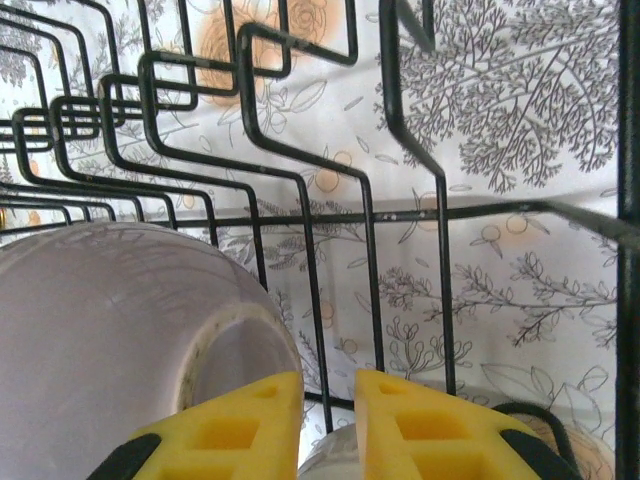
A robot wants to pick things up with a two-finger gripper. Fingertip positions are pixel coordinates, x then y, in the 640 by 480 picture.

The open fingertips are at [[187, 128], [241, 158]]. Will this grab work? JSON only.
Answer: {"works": true}

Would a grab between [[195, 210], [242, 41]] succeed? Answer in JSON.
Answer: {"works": true}

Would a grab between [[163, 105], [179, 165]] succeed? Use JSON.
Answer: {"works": false, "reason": "too_narrow"}

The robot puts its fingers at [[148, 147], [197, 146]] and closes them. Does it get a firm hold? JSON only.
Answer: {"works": true}

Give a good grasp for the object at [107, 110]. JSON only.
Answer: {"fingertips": [[149, 144], [196, 133]]}

